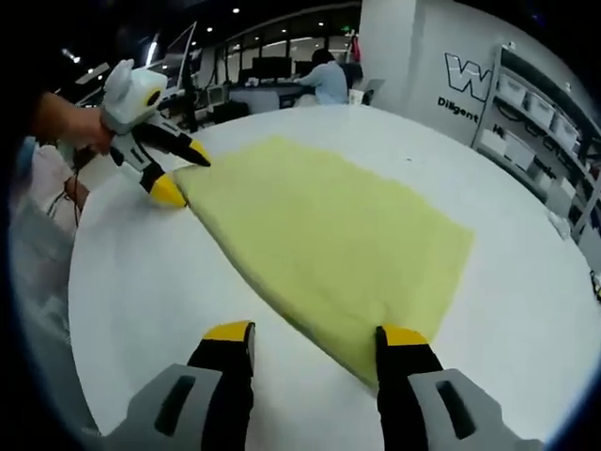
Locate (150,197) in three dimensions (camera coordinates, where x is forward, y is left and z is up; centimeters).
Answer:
(21.5, 23.4, 5.4)

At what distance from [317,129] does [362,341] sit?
1.446 feet

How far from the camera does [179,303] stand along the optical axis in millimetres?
122

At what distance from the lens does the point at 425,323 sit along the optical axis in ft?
0.393

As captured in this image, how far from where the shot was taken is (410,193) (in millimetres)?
247

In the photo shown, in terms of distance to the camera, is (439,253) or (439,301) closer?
(439,301)

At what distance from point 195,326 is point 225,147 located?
33.0cm

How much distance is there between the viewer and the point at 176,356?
94mm

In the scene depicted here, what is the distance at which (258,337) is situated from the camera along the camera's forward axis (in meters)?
0.114

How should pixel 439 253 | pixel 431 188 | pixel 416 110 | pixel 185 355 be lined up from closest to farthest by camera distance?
pixel 185 355, pixel 439 253, pixel 431 188, pixel 416 110

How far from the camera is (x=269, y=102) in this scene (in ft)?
5.762

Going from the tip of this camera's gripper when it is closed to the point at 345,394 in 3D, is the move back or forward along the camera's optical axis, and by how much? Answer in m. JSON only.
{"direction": "back", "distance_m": 0.037}

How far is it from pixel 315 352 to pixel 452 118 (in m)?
2.600

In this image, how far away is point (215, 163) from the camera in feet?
0.858

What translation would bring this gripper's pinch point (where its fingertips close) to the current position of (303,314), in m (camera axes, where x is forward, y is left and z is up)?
(0.000, 0.017, 0.002)

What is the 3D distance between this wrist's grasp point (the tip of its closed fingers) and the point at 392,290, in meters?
0.054

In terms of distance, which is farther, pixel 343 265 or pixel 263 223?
pixel 263 223

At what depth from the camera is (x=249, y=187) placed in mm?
221

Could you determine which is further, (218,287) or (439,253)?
(439,253)

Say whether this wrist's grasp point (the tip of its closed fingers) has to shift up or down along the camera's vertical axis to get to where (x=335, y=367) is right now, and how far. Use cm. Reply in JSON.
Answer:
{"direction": "down", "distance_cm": 2.7}

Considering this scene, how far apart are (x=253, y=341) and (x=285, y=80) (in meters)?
3.161

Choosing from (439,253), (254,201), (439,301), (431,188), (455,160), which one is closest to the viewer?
(439,301)

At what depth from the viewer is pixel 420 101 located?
1.724 metres

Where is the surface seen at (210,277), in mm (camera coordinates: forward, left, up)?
(142, 80, -34)

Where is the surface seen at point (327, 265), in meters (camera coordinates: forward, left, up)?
(0.154, -0.012, -0.024)

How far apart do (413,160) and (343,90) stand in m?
1.854

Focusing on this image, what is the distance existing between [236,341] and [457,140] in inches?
102.90
